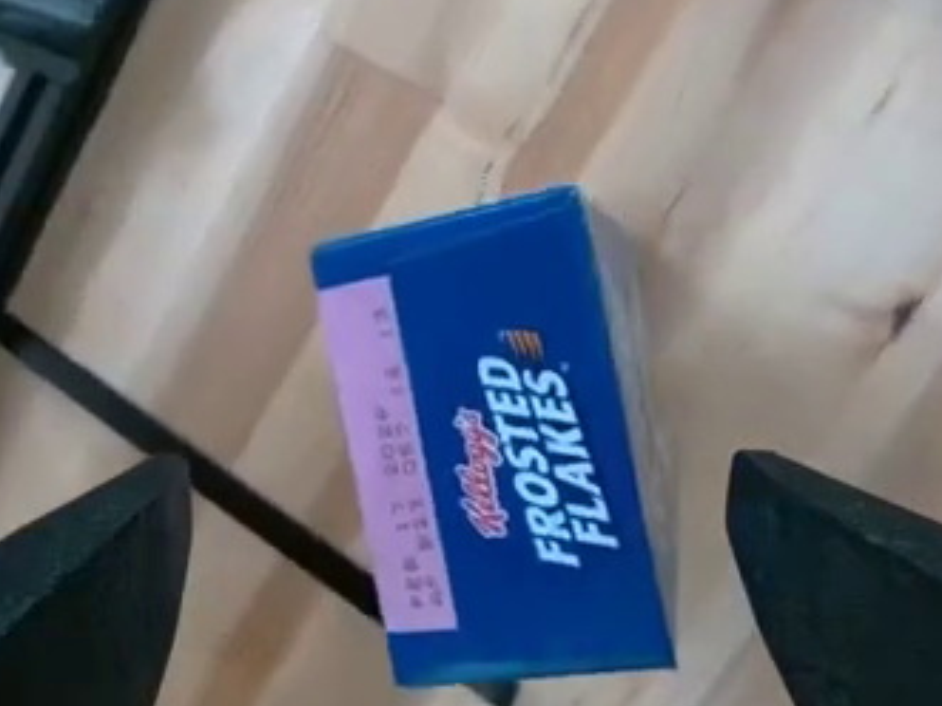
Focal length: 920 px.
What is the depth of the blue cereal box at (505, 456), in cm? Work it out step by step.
Actual size ≈ 7.0 cm
Edge pixels: (461, 210), (545, 672)
Size in pixels = sqrt((545 - 461)^2 + (672 - 210)^2) = 470 px
Distance = focal length * actual size / size in pixels = 920 * 7.0 / 470 = 13.7 cm
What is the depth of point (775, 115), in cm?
23.6
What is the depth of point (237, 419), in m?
0.289
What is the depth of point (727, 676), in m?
0.247
